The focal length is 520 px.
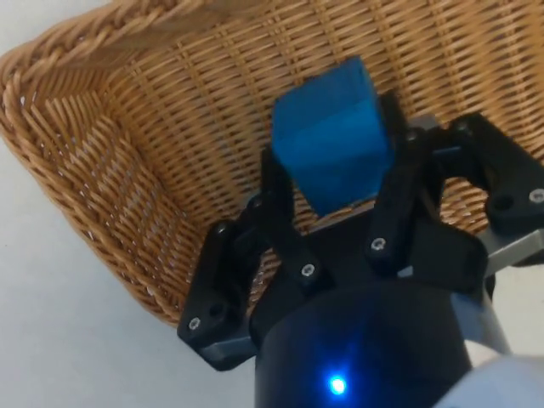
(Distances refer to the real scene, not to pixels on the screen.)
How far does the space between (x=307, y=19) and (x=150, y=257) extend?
0.526 feet

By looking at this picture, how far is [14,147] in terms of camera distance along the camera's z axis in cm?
24.9

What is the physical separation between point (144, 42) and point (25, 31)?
7.4cm

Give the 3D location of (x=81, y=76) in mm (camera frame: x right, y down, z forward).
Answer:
(-96, -69, 261)

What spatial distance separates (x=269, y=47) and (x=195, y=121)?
0.196ft

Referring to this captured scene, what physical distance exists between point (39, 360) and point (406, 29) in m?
0.405

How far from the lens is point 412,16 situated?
0.257m

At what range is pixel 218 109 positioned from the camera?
0.955ft

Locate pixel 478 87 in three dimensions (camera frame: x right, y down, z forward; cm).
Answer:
(10.9, -6.7, 27.8)

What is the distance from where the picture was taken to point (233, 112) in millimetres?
293

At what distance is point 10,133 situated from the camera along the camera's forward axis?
0.811 ft

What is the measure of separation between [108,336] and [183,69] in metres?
0.255

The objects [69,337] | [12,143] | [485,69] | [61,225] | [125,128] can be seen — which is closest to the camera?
[12,143]

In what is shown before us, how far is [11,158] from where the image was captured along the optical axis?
12.95 inches

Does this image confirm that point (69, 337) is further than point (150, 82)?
Yes

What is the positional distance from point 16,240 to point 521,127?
1.111 feet

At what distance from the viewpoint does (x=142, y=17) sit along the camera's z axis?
218mm

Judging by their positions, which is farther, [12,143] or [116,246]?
[116,246]

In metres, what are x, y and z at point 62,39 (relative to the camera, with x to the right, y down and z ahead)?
(-0.090, -0.074, 0.223)

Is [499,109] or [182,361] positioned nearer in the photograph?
[499,109]

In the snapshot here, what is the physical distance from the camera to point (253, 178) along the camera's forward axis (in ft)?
1.042

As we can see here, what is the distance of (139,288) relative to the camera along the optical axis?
303mm

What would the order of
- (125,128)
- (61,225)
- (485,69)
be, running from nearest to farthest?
1. (485,69)
2. (125,128)
3. (61,225)
